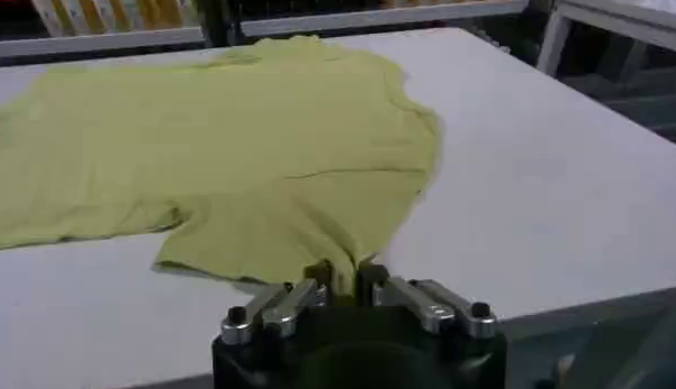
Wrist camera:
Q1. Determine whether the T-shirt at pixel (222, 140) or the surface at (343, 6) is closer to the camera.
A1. That's the T-shirt at pixel (222, 140).

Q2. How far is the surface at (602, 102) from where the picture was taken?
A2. I'd estimate 2079 mm.

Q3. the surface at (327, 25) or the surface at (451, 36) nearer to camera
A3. The surface at (451, 36) is closer to the camera.

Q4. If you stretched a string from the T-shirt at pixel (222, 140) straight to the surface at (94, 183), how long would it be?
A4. Best guess: 119 mm.

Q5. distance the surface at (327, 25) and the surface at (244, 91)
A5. approx 738 mm

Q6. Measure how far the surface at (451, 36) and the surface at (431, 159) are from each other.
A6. 422 mm

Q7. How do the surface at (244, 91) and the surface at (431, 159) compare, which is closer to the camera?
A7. The surface at (431, 159).

